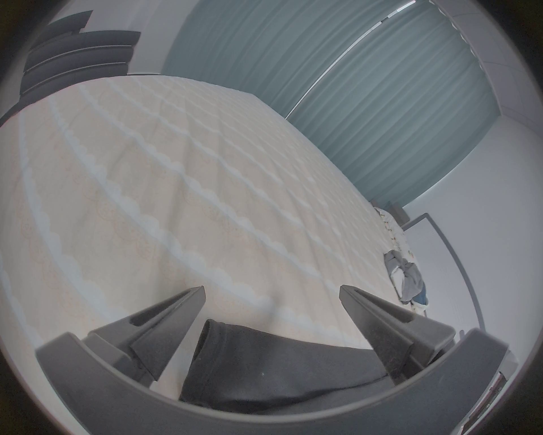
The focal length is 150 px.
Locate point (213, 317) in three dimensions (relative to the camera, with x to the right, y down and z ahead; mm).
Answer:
(-49, 84, 104)

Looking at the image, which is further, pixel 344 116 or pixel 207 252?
pixel 344 116

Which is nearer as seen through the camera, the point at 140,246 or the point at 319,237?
the point at 140,246

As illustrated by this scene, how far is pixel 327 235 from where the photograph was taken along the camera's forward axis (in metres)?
0.306

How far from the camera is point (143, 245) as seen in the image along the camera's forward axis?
10.0cm

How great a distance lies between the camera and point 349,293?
79mm

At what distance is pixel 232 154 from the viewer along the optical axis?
260 millimetres

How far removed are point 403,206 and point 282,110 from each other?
1831mm

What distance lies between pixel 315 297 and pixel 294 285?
0.138 ft

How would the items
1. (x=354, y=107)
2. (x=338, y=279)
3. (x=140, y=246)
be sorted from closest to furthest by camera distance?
1. (x=140, y=246)
2. (x=338, y=279)
3. (x=354, y=107)

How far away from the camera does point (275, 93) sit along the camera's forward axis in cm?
113.4

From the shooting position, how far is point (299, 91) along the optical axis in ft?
3.520

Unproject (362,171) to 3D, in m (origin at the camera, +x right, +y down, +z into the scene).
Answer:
(0.988, -0.497, 1.384)

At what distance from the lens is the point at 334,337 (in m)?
0.162

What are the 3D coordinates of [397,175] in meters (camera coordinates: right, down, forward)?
(1.414, -0.469, 1.278)

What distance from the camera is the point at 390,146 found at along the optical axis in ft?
3.691

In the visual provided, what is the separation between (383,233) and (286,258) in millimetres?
971

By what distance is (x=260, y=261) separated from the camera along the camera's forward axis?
16.9 centimetres

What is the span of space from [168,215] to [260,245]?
112 mm

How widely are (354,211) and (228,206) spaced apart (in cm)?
59.0

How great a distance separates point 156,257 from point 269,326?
4.89 inches

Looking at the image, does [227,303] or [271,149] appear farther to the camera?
[271,149]

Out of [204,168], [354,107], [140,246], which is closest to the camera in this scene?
[140,246]
